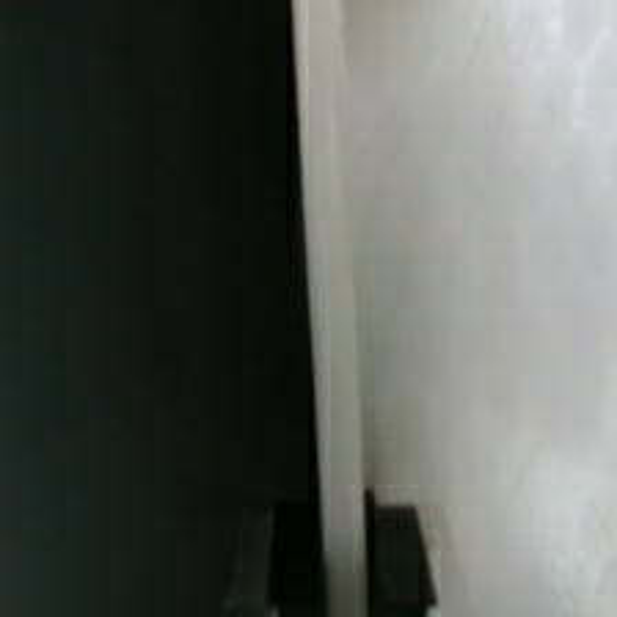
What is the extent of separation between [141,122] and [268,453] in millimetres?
54

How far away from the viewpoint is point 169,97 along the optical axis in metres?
0.097

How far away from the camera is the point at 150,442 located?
0.352ft

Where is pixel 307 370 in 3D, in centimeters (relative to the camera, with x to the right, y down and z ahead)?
(-0.1, 0.9, 10.9)

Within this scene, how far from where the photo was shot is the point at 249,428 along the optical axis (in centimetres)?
11.0

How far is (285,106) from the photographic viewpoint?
0.097 metres

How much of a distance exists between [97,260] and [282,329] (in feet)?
0.145

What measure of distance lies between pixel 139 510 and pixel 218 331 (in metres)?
0.033

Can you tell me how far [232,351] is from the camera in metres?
0.106

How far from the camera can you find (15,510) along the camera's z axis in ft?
0.362

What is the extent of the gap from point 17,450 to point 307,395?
0.072m

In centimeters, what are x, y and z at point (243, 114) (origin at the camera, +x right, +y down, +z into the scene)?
(-1.5, -2.4, 9.7)

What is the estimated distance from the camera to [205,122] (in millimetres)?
97

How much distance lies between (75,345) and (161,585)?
0.040 metres

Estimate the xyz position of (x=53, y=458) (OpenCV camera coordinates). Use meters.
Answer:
(-0.064, 0.022, 0.109)

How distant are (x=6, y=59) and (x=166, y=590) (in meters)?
0.080

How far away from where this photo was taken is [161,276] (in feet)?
0.335

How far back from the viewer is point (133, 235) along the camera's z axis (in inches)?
3.98
